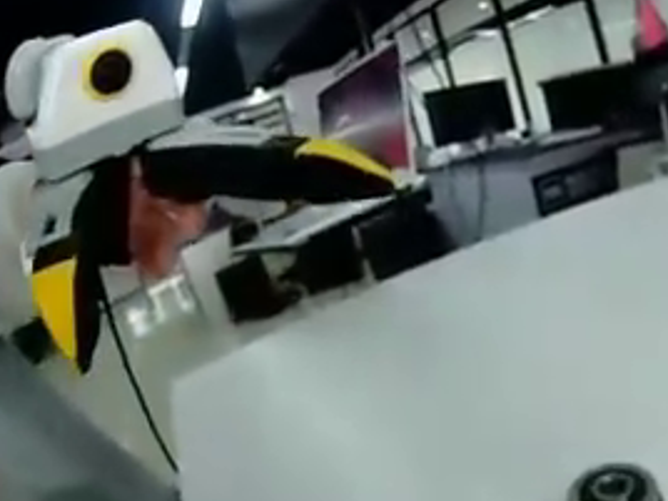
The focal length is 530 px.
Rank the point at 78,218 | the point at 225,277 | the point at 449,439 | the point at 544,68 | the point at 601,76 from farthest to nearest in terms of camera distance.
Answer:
the point at 225,277 → the point at 544,68 → the point at 601,76 → the point at 449,439 → the point at 78,218

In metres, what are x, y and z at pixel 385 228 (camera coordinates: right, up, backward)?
(0.293, 0.130, -3.072)

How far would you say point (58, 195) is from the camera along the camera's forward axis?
0.731ft

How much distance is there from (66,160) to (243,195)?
9.1 centimetres

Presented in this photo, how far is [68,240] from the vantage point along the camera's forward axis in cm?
19.6

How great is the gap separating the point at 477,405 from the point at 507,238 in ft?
1.562

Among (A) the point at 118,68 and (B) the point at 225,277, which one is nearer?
(A) the point at 118,68

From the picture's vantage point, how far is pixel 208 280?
4.088m

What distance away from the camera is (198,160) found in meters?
0.246

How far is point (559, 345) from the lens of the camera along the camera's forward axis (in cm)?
37.5

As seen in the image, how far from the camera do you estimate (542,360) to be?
36.1 cm

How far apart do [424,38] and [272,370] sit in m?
4.748

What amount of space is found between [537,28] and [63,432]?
4024mm

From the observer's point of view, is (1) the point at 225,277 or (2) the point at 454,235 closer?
(2) the point at 454,235

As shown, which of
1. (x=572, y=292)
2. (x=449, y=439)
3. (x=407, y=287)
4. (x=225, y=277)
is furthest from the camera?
(x=225, y=277)

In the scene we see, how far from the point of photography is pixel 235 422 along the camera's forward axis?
45.1 cm

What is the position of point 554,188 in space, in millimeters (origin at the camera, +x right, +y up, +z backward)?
(929, 293, -2127)

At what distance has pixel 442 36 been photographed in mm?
4495

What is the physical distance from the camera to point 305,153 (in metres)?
0.240

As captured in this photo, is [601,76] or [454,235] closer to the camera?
[454,235]

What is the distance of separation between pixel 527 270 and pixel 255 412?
1.130ft

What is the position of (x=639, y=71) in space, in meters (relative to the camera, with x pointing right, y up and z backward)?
(1.373, 0.936, -2.127)

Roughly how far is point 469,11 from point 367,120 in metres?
3.819
